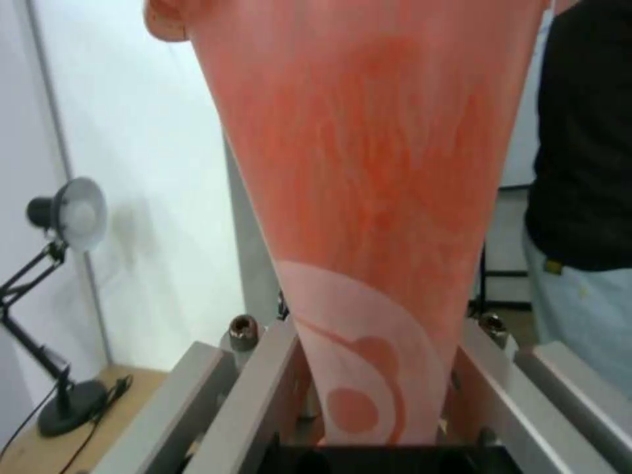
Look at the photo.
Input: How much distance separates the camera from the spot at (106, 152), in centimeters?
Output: 80.2 centimetres
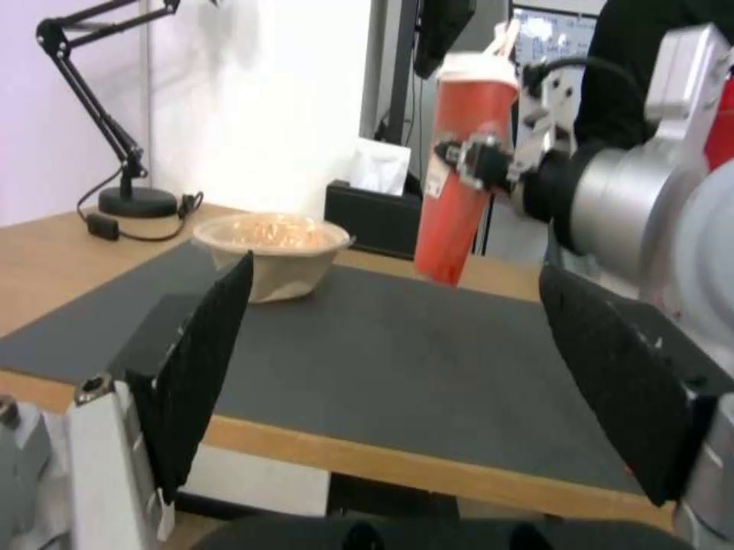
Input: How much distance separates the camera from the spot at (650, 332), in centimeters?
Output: 8.9 centimetres
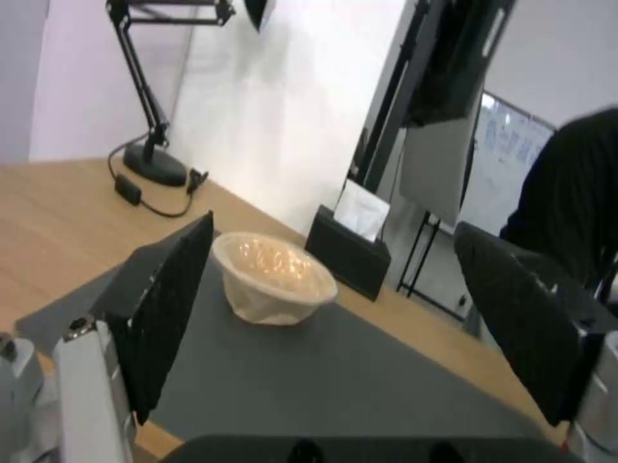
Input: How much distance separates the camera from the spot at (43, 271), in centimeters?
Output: 35.2 centimetres
